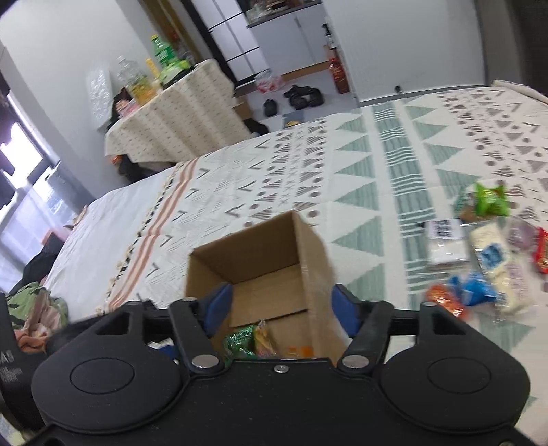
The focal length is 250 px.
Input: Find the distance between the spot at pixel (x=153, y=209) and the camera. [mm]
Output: 675
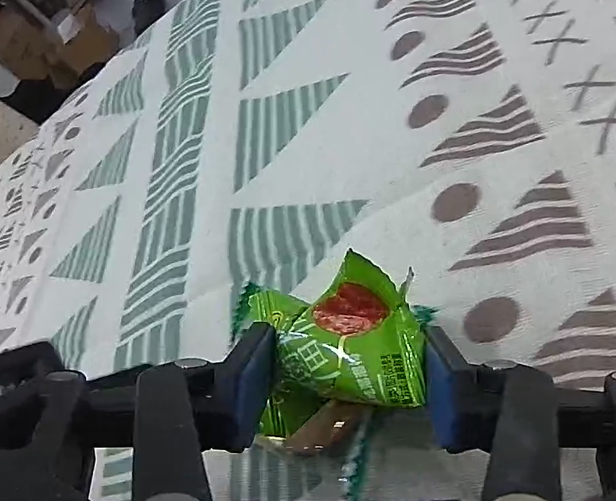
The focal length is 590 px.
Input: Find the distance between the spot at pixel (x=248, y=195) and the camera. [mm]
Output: 272
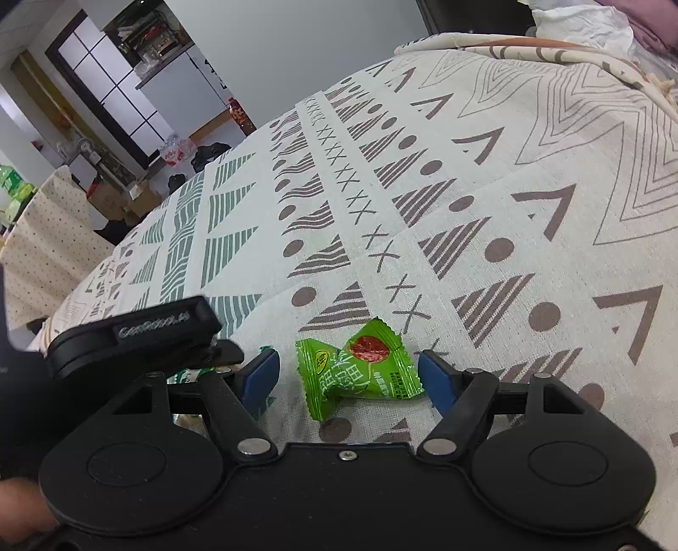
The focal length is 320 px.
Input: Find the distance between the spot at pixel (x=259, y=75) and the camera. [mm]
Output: 1119
